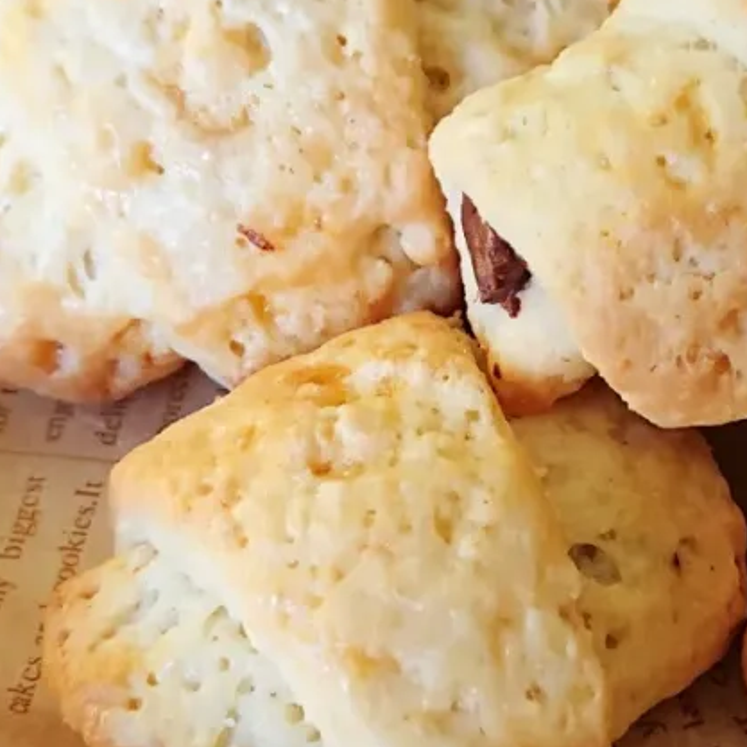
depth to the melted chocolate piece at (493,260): 27.2 cm
